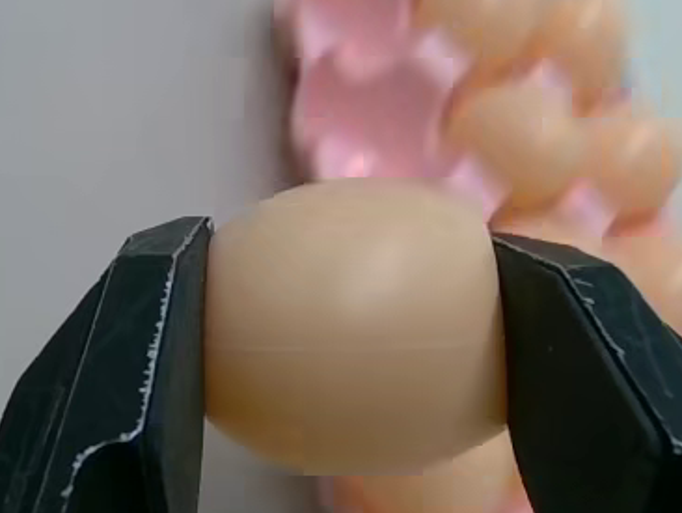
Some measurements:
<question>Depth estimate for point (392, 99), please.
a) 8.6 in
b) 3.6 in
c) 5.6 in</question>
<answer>a) 8.6 in</answer>
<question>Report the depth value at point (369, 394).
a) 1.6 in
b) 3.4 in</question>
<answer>b) 3.4 in</answer>
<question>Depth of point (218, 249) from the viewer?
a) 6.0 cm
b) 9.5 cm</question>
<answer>b) 9.5 cm</answer>
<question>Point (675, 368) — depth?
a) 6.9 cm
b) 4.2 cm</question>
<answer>a) 6.9 cm</answer>
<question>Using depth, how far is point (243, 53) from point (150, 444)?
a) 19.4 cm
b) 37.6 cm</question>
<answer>a) 19.4 cm</answer>
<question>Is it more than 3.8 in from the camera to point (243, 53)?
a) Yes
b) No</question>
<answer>a) Yes</answer>
